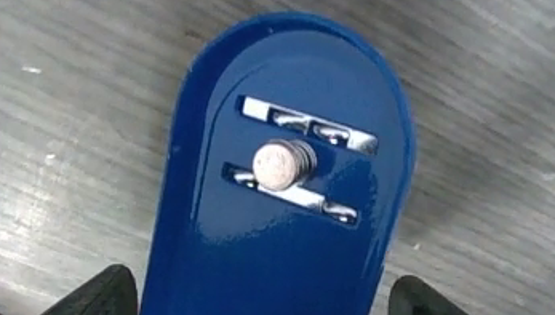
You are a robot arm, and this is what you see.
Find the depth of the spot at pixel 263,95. About 11.9 centimetres.
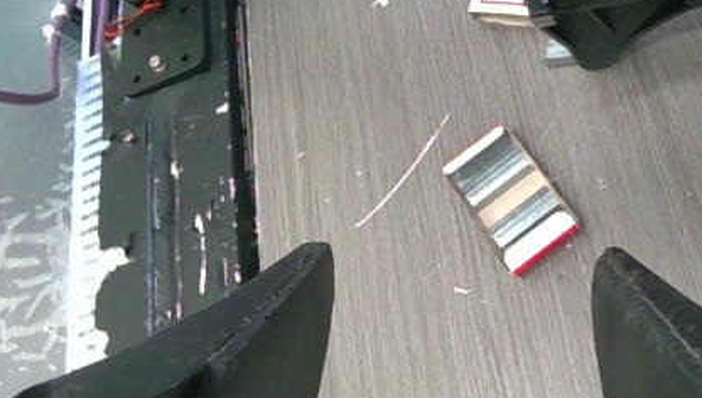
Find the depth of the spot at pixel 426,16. About 42.3 centimetres.
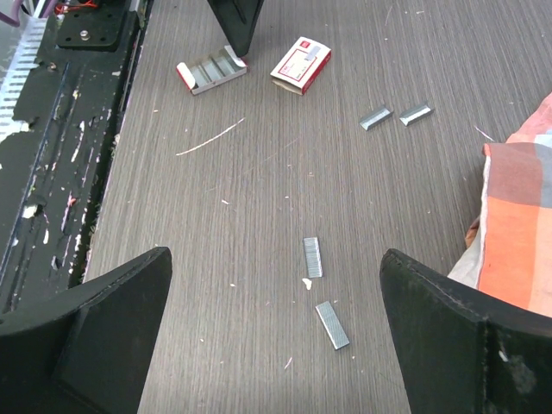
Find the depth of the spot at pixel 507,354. About 6.6 centimetres.
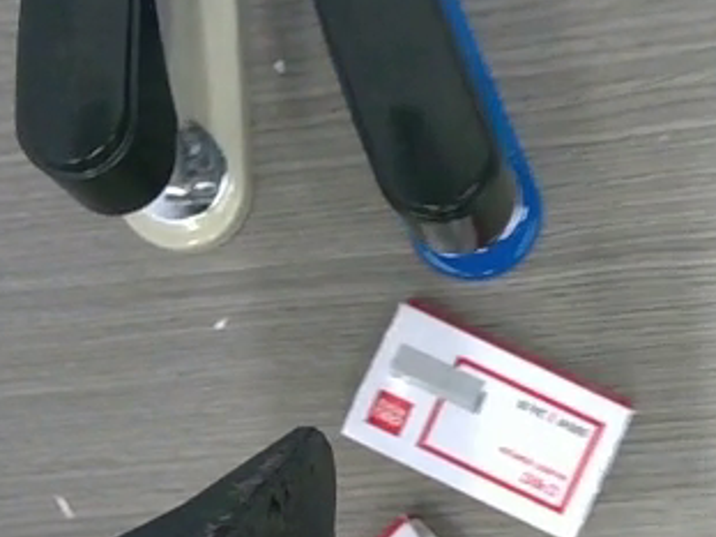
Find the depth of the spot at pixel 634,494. About 26.1 centimetres.
